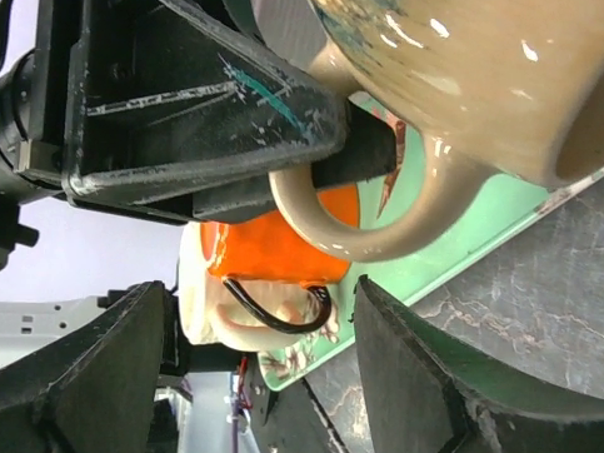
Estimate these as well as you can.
Q1. Camera distance of the orange cup seen at column 260, row 248?
1) 19.7 centimeters
2) 32.1 centimeters
A1. 2

Q2. How far is the point at column 323, row 228 from where the picture was taken?
1) 13.9 centimeters
2) 53.3 centimeters
3) 27.2 centimeters
A2. 1

Q3. What is the distance between the camera and the point at column 298, row 290?
1) 35.5 centimeters
2) 20.3 centimeters
A3. 1

